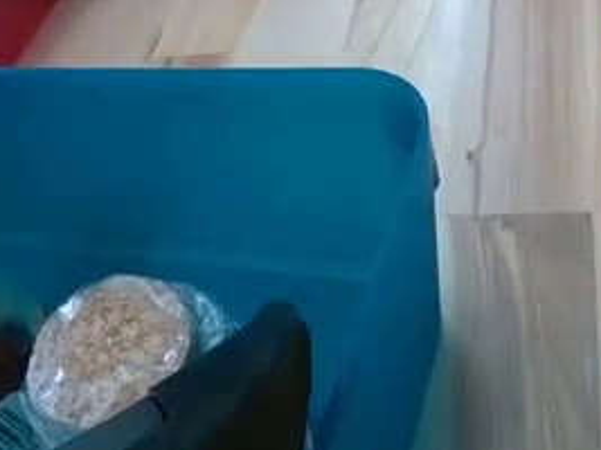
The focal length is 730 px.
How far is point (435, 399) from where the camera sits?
0.553ft

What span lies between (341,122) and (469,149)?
0.056 meters

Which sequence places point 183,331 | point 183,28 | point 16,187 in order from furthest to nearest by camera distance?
point 183,28
point 16,187
point 183,331

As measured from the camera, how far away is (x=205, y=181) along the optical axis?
199 millimetres

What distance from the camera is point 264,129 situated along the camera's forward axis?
17.9 cm

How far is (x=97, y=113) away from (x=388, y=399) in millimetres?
107

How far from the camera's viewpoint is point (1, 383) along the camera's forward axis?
174 millimetres

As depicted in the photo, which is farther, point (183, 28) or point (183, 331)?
point (183, 28)

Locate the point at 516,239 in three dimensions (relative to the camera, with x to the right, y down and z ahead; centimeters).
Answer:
(5.7, 0.4, 18.6)

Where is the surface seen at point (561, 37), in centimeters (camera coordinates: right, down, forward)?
(8.4, -6.0, 22.3)

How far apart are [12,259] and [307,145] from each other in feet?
0.390

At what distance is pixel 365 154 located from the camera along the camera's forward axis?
0.566ft

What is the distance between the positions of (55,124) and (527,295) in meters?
0.131

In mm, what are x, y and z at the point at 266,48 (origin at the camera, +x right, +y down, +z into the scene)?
(-11, -63, 264)

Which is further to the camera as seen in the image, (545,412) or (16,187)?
(16,187)

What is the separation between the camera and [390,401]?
0.465 feet

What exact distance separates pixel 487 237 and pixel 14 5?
24.1 centimetres

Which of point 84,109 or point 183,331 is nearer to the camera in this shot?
point 183,331

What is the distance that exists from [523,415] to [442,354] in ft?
0.081

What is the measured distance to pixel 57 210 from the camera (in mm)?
227

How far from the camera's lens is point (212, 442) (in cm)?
6.8

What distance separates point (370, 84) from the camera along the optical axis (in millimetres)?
159

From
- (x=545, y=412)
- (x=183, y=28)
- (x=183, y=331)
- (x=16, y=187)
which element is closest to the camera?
(x=183, y=331)
